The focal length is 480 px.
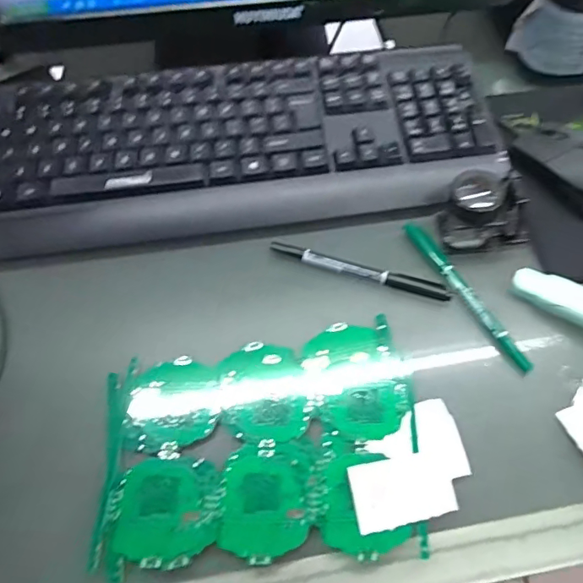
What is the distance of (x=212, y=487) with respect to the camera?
11.66 inches

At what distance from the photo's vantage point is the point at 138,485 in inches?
11.83

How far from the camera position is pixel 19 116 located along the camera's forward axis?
0.418m

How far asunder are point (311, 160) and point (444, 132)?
114mm

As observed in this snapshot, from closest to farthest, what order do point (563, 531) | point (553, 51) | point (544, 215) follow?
point (563, 531), point (544, 215), point (553, 51)

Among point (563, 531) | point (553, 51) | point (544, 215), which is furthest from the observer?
point (553, 51)

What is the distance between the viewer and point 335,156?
0.383 metres

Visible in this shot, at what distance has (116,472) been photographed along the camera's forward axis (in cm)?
30.5

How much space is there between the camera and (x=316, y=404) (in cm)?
31.2

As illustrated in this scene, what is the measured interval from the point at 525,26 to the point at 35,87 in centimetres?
43.6

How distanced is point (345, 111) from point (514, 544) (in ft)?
1.105

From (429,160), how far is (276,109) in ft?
0.436

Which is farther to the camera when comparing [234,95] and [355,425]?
[234,95]

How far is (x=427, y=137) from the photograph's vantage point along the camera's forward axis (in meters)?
0.382

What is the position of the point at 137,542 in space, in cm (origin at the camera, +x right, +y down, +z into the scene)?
(-8.2, 13.9, 28.7)

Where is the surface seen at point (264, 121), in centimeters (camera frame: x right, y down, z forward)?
(-1.9, -14.0, 39.6)

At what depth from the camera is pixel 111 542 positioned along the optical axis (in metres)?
0.288

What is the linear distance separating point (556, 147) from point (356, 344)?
0.235m

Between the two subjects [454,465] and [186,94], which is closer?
[454,465]

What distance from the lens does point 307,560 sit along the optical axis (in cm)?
27.9

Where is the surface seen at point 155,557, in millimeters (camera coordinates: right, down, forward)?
(-71, 145, 282)

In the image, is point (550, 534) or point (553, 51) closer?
point (550, 534)

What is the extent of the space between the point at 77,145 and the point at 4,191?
6.2cm
